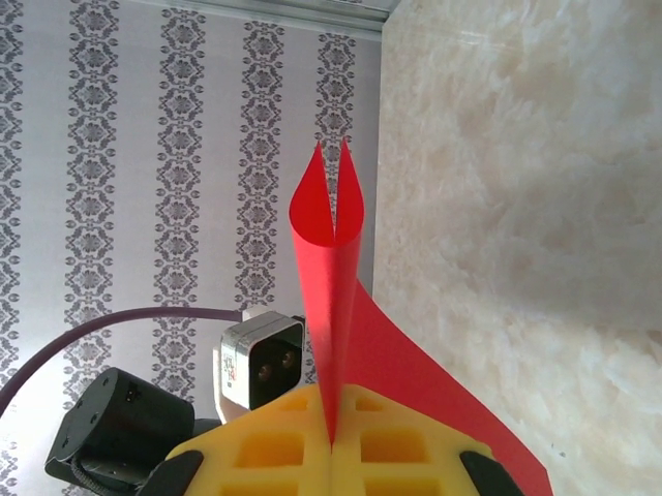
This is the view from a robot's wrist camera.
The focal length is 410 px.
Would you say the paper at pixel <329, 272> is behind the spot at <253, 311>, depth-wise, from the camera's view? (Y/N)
N
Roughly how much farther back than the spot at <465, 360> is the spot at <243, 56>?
approximately 27.7 centimeters
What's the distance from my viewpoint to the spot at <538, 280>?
approximately 33.1 centimeters
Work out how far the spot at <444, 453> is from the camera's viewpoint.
approximately 6.2 centimeters
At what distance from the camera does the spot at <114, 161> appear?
approximately 66.3 centimeters
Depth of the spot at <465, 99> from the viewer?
approximately 44.3 centimeters
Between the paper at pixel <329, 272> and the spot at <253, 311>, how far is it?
approximately 18.6 centimeters
